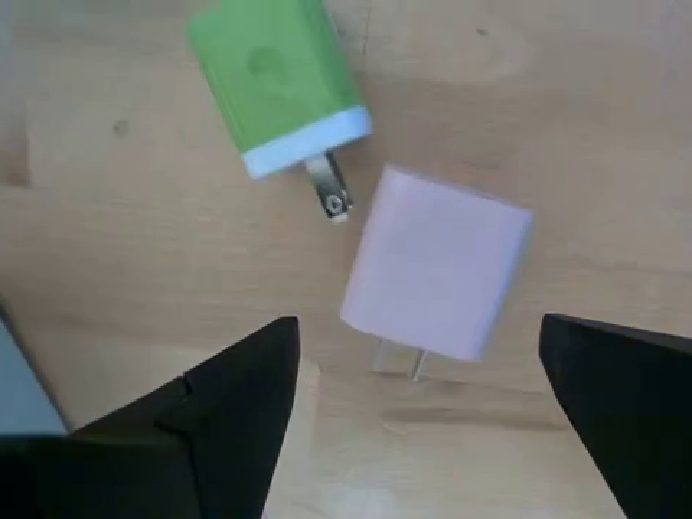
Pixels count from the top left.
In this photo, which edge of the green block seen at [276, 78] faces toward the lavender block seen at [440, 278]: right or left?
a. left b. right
b
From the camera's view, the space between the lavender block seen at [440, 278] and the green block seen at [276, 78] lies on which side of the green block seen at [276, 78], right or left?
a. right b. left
a
